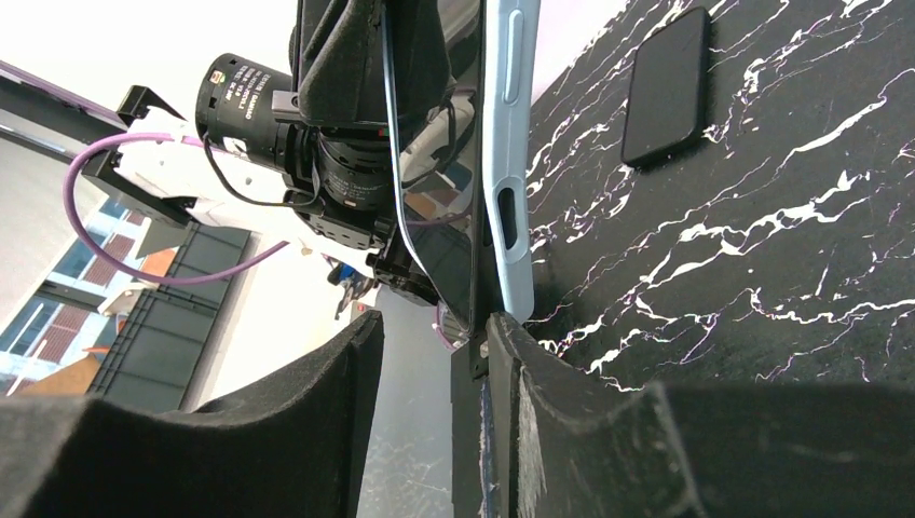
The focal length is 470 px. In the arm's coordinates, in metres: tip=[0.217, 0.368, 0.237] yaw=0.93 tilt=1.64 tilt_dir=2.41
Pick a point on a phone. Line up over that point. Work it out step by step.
Phone: pixel (668, 85)
Spot straight below the gripper: (783, 473)
Offset right in the image ≈ 0.074 m (measured parallel to the ground, though from here the point appears left of the landing spot)
Offset up in the image ≈ 0.309 m
Image right, in the arm's axes = (cos(yaw), sin(yaw)) = (cos(0.93), sin(0.93)) = (0.598, 0.802)
Image up, in the arm's axes = (-sin(yaw), cos(yaw)) = (-0.802, 0.598)
Move = offset right × image right + offset up × image up = 0.074 × (0.598, 0.802) + 0.309 × (-0.802, 0.598) = (-0.204, 0.244) m
Goal = tip + move = (0.217, 0.368) + (-0.204, 0.244) = (0.013, 0.612) m
Distance to move = √((-0.204)² + 0.244²) = 0.318 m
Lined up before moving (within 0.02 m)? 0.318 ≥ 0.02, so no
